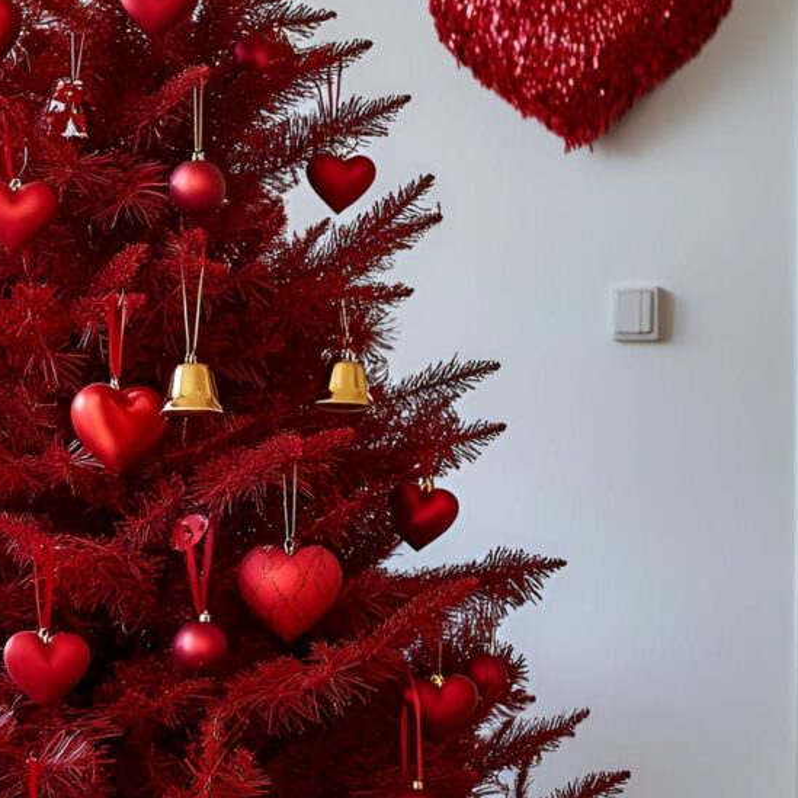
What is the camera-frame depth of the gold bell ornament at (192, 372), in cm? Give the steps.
Edge pixels: (200, 266), (207, 415)
Real size across the line of sight ≈ 15.7 cm
Size in the image = √((207 − 200)² + (415 − 266)²) = 149 px
Focal length ≈ 2030 px
Distance = focal length × real size / size in the image = 2030 × 15.7 / 149 = 213.9 cm
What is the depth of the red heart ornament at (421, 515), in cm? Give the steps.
Edge pixels: (421, 481), (421, 550)
Real size across the line of sight ≈ 8.0 cm
Size in the image = 550 − 481 = 69 px
Distance = focal length × real size / size in the image = 2030 × 8.0 / 69 = 235.4 cm
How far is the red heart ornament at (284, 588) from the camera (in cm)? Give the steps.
Edge pixels: (238, 585), (343, 585)
Real size across the line of sight ≈ 11.1 cm
Size in the image = 343 − 238 = 105 px
Distance = focal length × real size / size in the image = 2030 × 11.1 / 105 = 214.6 cm
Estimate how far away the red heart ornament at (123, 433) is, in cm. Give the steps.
Edge pixels: (72, 425), (165, 425)
Real size across the line of sight ≈ 9.9 cm
Size in the image = 165 − 72 = 93 px
Distance = focal length × real size / size in the image = 2030 × 9.9 / 93 = 216.1 cm
